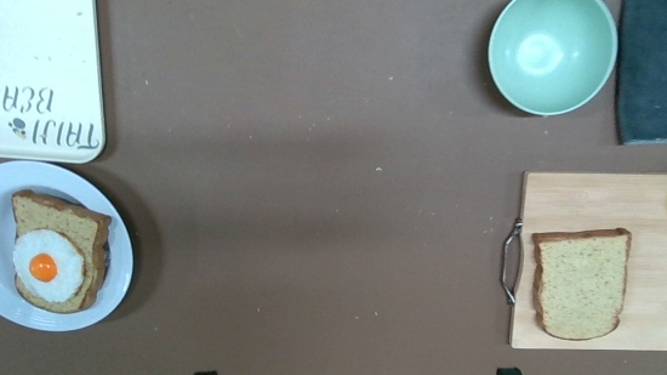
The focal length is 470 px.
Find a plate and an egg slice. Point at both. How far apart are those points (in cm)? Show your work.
Plate: pixel (46, 179), depth ≈ 55.6 cm
Egg slice: pixel (46, 261), depth ≈ 54.9 cm
Difference in the image plane ≈ 9.8 cm
Depth difference = 55.6 − 54.9 = 0.7 cm
Distance = √(difference in the image plane² + depth difference²) = √(9.8² + 0.7²) = 9.8 cm
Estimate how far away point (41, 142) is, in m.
0.57
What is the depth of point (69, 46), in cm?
54.1
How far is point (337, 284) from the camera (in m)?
0.61
